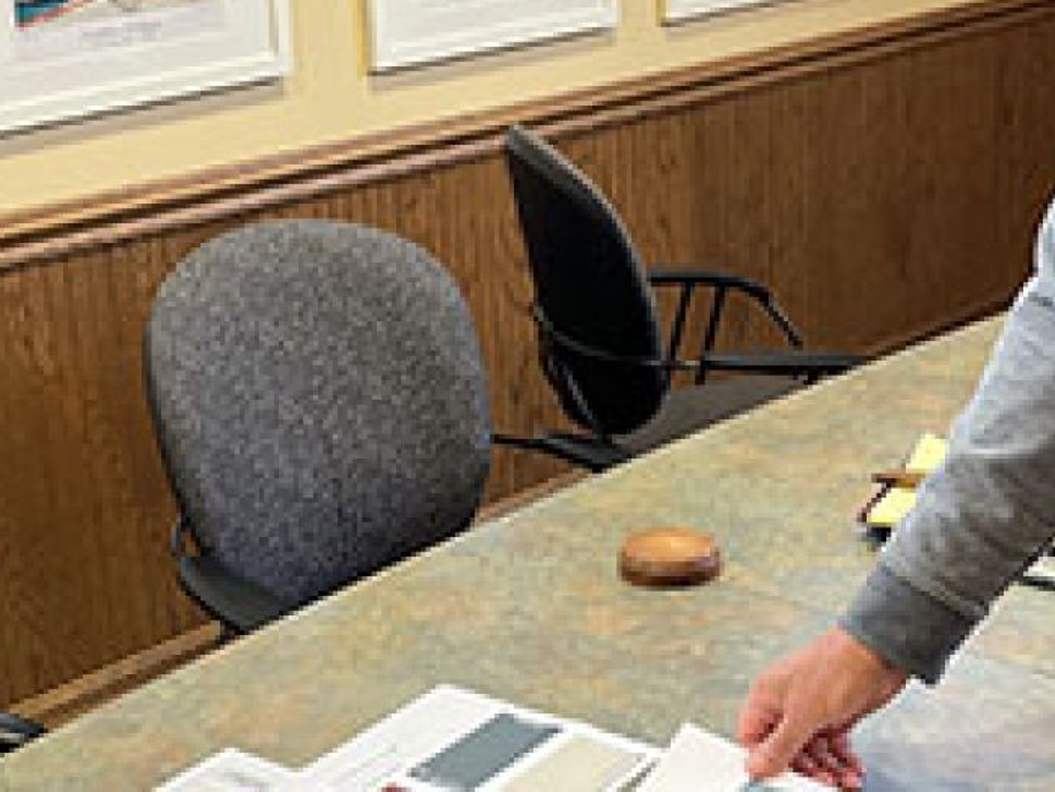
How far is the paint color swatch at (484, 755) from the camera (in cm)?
123.3
